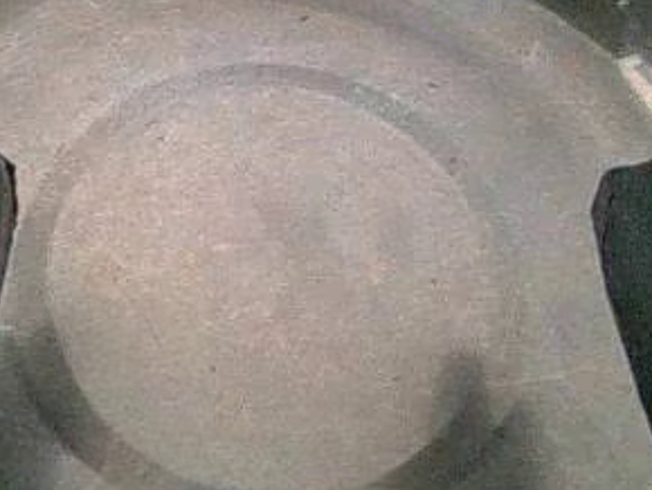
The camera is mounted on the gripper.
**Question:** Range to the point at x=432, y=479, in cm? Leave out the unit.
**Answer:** 12

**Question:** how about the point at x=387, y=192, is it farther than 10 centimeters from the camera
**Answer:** Yes.

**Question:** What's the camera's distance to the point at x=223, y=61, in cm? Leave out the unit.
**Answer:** 15

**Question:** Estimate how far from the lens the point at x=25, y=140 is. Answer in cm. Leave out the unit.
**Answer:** 14

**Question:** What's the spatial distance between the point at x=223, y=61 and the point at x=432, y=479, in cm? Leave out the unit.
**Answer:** 7

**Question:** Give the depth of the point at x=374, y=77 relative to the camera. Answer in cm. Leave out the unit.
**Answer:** 15

